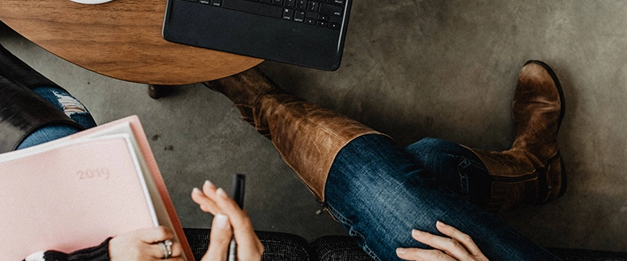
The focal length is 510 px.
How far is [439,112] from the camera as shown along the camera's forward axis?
1.64 meters

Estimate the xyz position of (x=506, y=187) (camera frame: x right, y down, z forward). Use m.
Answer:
(0.54, 0.16, 1.39)

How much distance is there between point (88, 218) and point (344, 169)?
0.51 metres

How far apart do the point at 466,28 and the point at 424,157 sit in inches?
24.1

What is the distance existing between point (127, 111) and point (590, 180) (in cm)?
150

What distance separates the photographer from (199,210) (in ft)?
5.24

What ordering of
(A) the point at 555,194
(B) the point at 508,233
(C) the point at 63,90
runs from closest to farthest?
(B) the point at 508,233 < (C) the point at 63,90 < (A) the point at 555,194

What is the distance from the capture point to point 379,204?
108cm

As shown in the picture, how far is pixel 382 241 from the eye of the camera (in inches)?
42.1

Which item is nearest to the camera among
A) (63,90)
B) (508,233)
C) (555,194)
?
(508,233)

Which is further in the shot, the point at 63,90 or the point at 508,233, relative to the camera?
the point at 63,90

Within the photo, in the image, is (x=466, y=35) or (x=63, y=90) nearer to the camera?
(x=63, y=90)

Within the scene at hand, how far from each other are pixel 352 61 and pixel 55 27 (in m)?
0.91

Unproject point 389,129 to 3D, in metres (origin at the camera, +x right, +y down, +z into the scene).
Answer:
(0.25, 0.00, 1.64)

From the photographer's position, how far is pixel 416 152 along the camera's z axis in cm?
127

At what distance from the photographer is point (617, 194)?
1613 millimetres

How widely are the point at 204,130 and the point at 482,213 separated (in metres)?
0.90

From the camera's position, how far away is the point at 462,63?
1.65m

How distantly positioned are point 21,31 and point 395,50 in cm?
106

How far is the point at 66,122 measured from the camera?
1.09 m

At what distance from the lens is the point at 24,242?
2.99ft

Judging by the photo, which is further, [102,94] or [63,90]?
[102,94]

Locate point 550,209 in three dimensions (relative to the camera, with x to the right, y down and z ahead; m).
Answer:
(0.77, 0.26, 1.62)
